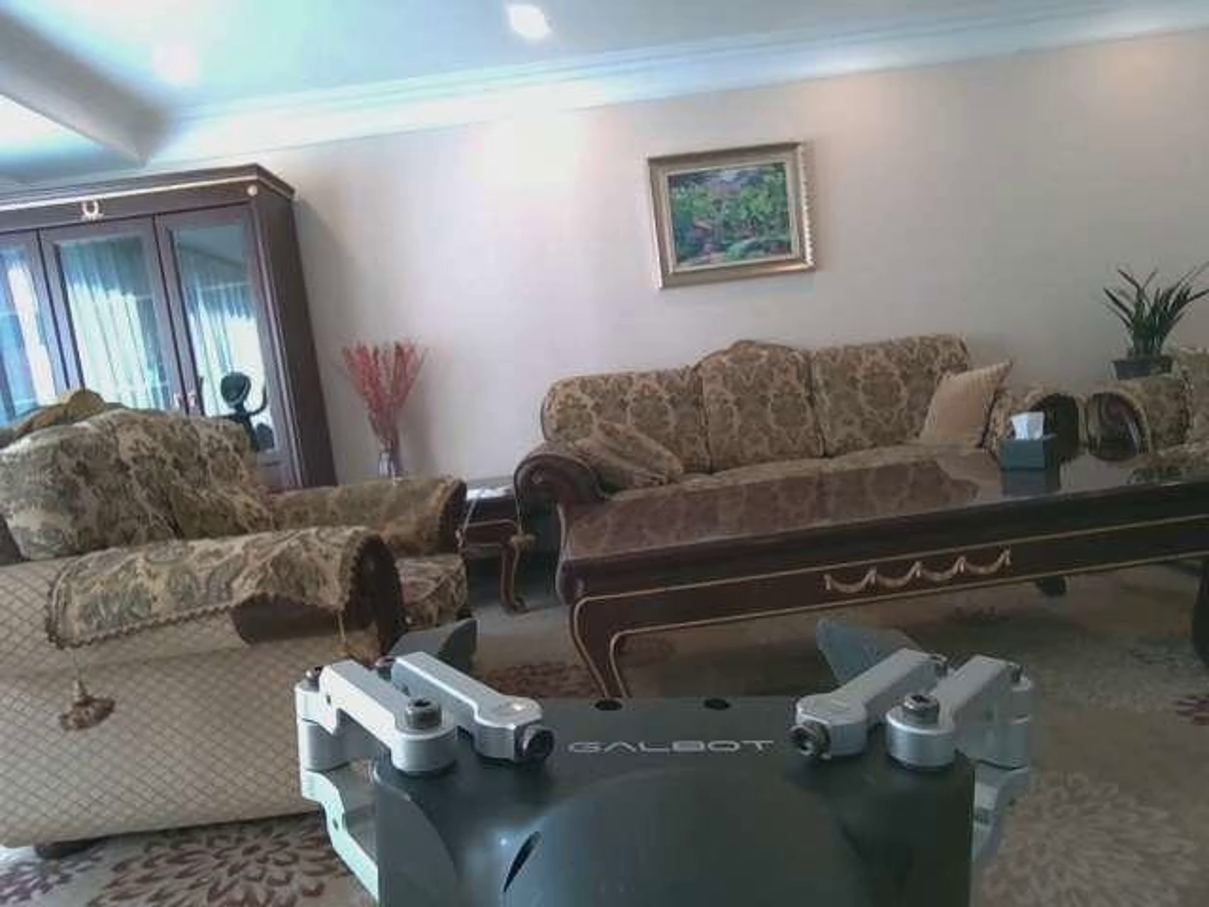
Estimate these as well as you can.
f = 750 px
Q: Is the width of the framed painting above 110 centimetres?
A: no
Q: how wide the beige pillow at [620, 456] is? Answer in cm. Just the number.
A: 29.6
